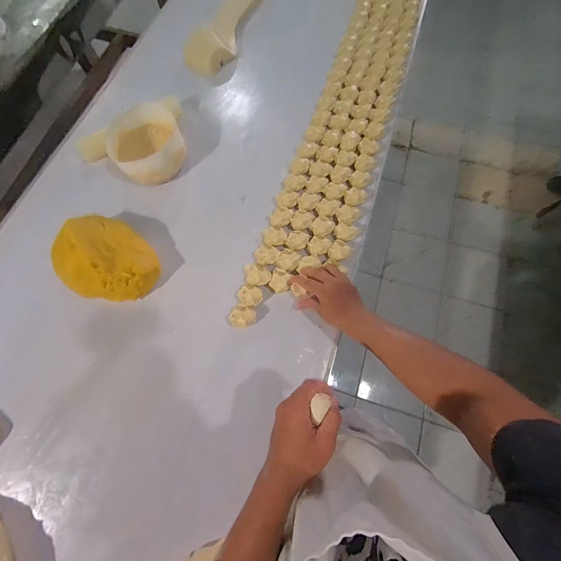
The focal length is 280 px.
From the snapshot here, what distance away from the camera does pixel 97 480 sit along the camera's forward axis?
1.639 feet

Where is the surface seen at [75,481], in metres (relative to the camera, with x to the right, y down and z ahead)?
(-0.362, 0.355, 0.496)

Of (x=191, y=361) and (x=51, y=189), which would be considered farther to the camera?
(x=51, y=189)

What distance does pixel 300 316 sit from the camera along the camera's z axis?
589 millimetres

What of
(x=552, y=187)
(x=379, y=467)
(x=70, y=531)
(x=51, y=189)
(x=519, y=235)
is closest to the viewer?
(x=379, y=467)

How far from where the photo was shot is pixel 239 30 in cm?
86.1

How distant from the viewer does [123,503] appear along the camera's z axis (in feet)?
1.60

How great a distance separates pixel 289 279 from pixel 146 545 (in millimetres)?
516

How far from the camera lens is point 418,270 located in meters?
1.46

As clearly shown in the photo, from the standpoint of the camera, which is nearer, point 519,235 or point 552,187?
point 519,235

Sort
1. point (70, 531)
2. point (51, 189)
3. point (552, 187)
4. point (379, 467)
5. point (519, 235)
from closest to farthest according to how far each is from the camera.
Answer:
point (379, 467), point (70, 531), point (51, 189), point (519, 235), point (552, 187)

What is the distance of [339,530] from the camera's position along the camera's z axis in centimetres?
28.8

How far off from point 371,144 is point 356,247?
10.88 inches

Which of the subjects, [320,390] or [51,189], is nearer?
[320,390]

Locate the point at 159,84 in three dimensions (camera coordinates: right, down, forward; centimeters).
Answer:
(-34.8, -56.4, 80.5)

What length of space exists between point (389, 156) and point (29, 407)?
1.95 meters

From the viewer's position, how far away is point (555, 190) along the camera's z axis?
1.67 m

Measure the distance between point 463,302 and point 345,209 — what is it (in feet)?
3.73

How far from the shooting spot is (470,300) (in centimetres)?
140.4

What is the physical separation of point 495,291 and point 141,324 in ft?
5.33

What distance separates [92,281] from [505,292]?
1747 millimetres

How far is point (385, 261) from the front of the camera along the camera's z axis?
4.808 feet

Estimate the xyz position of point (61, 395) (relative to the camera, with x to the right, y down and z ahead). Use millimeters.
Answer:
(-420, 221, 537)
